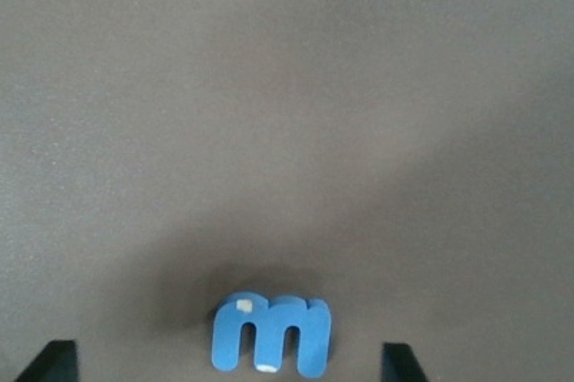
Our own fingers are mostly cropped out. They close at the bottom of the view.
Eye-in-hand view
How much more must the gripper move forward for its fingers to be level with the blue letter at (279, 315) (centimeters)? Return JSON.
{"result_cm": 1.0}

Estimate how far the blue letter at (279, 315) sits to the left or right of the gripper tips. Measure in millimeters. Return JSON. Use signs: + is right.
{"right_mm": 15}

